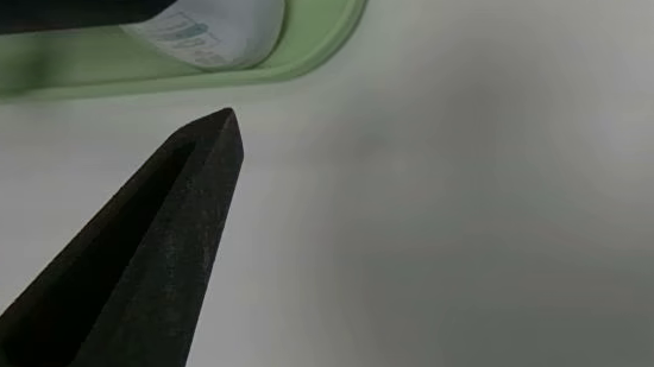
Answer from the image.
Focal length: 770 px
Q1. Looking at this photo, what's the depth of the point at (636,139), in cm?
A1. About 21.1 cm

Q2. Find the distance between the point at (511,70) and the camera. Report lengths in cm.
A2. About 23.0 cm

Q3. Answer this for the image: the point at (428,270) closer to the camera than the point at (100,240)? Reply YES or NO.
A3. NO

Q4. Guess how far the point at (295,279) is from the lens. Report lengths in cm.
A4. About 25.3 cm

